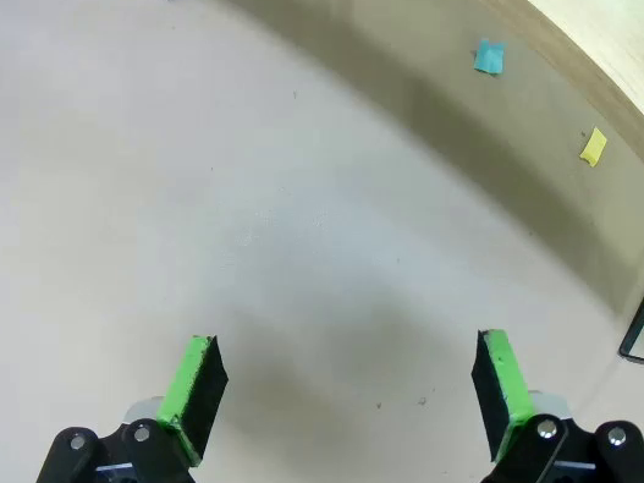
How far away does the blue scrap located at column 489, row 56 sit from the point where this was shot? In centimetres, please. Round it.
25
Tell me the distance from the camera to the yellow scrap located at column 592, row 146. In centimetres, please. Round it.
26
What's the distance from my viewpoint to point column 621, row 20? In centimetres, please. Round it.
9
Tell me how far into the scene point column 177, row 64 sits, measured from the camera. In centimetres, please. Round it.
24
